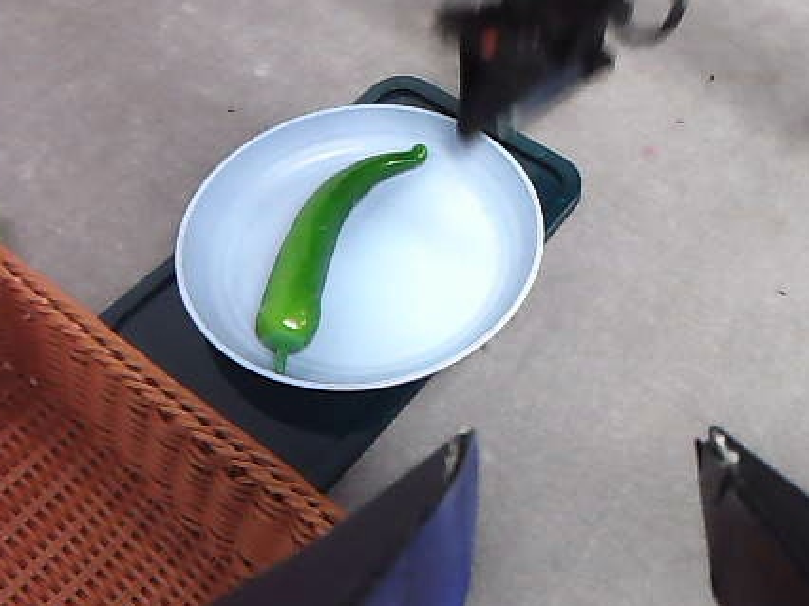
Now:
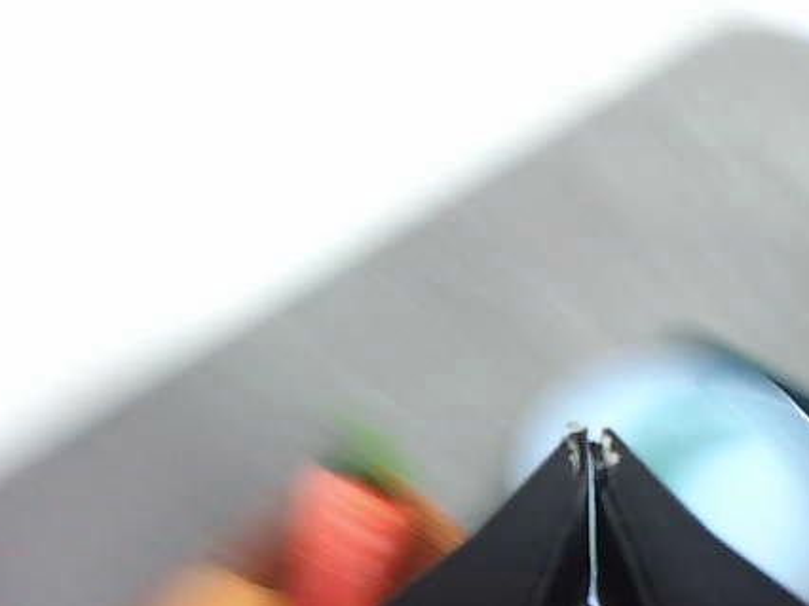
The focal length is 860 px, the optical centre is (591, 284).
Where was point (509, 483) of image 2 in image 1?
[145, 240]
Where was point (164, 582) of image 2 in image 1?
out of view
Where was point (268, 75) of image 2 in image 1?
out of view
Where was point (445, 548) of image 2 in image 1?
[44, 321]
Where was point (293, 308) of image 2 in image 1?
out of view
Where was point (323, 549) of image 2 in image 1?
out of view
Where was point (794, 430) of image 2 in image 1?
[485, 162]
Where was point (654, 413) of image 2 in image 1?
[325, 150]
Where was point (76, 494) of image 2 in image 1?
out of view
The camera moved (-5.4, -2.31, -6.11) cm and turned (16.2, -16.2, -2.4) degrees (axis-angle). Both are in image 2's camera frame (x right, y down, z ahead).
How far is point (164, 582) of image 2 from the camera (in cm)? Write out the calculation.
In image 1: out of view, so can't triangulate
Depth ≈ 58.0 cm
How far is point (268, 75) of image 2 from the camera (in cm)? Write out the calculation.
In image 1: out of view, so can't triangulate
Depth ≈ 70.0 cm
